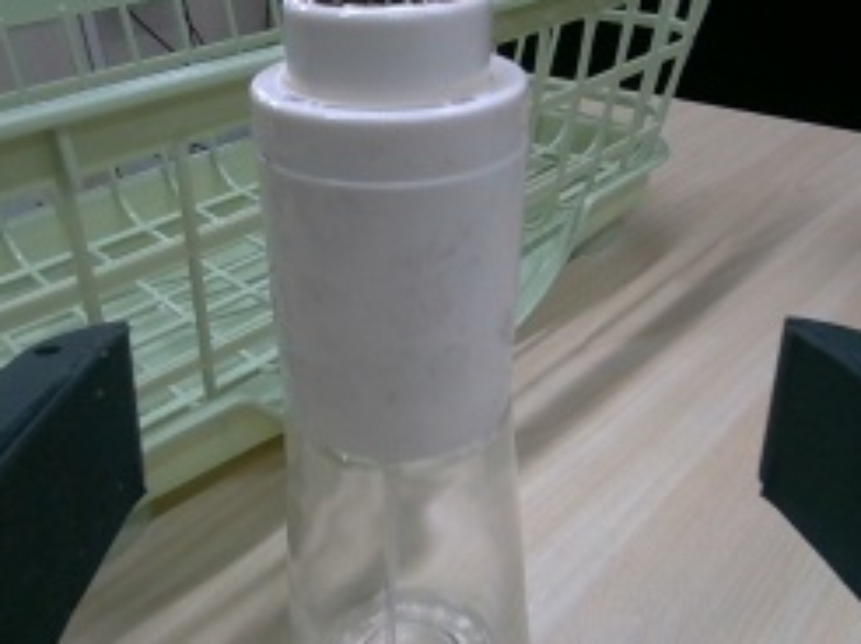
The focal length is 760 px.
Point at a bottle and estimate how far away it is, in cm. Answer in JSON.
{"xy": [390, 99], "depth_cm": 10.5}
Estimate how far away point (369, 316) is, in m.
0.119
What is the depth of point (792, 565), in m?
0.232
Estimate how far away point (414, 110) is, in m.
0.105
